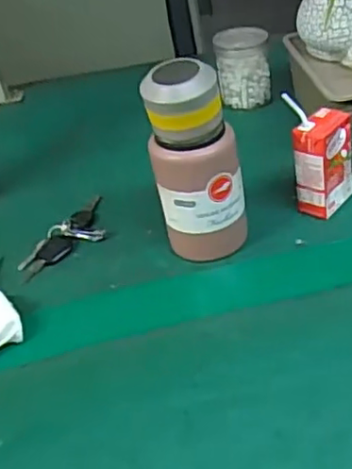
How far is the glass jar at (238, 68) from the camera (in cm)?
95.1
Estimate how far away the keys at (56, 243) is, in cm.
72.6
